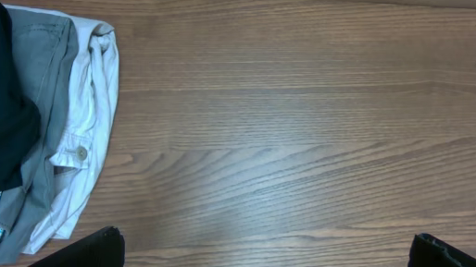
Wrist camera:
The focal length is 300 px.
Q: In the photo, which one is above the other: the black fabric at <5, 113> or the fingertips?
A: In the photo, the black fabric at <5, 113> is above the fingertips.
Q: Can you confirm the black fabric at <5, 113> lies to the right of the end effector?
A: nope
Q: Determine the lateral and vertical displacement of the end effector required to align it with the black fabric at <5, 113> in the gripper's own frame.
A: It's 23.1 cm left and 2.3 cm down.
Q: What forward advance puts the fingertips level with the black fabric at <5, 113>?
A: Around 17.3 cm to go.
